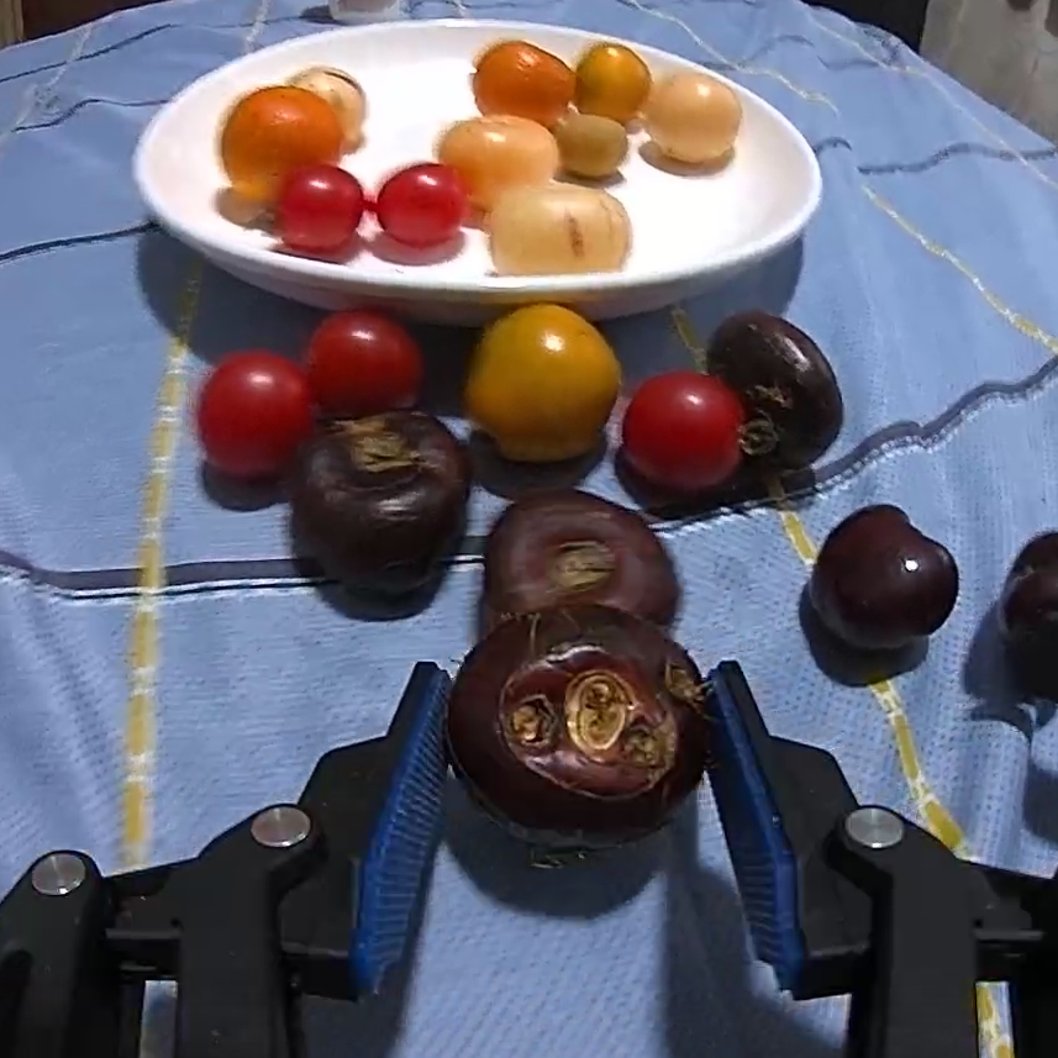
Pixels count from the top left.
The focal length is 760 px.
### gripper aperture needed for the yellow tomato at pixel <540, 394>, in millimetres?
35

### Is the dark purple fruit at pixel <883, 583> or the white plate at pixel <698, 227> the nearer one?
dark purple fruit

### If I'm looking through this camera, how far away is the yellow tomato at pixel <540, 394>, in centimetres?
17.2

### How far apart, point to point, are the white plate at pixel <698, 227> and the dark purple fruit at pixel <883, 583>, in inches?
6.6

